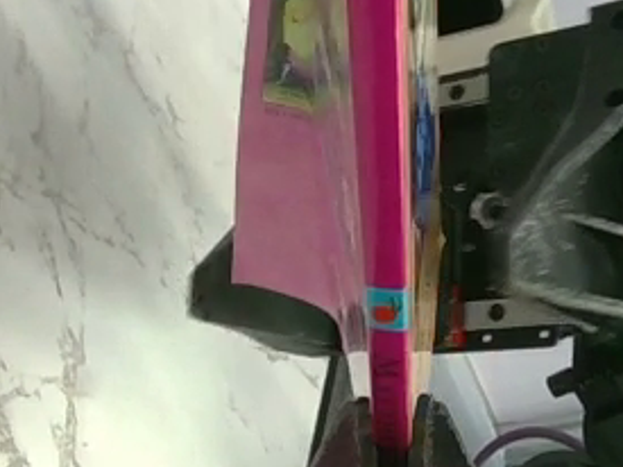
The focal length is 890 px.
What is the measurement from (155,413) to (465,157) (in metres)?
0.148

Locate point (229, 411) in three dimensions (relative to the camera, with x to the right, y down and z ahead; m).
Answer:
(-0.035, 0.077, 0.383)

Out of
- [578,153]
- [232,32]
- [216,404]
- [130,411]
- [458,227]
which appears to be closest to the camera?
[578,153]

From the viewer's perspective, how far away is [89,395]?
0.991 feet

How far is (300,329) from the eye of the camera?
270 mm

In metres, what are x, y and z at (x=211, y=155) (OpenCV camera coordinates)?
(-0.045, -0.036, 0.425)

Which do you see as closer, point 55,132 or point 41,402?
point 41,402

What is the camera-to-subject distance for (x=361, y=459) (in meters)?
0.111

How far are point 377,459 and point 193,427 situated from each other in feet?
0.826

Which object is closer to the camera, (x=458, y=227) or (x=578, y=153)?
(x=578, y=153)

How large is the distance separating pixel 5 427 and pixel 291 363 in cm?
20.2

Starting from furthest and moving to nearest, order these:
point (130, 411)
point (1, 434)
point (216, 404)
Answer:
point (216, 404) → point (130, 411) → point (1, 434)

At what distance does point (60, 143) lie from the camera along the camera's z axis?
32.3 cm

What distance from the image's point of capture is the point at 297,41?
0.191 metres

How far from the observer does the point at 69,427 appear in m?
0.289

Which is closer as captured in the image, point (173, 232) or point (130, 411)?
point (130, 411)

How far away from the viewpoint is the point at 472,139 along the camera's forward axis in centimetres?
30.0

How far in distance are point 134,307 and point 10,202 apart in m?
0.066

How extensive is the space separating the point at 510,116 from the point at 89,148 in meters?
0.154

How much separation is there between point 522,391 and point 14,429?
59.9 cm

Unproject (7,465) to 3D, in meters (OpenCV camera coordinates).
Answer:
(-0.087, 0.067, 0.262)

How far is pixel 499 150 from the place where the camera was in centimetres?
28.3

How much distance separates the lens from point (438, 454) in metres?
0.110
